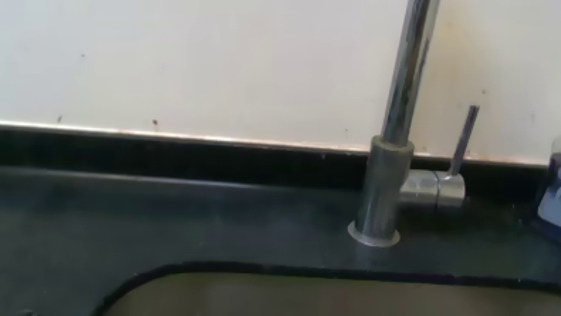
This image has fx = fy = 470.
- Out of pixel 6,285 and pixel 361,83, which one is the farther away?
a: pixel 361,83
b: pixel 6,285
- a
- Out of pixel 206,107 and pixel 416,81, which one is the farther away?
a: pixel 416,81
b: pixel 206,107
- b
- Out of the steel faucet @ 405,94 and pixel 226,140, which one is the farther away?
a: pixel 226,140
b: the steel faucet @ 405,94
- a
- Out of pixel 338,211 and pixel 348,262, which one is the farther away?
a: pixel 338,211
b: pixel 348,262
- a
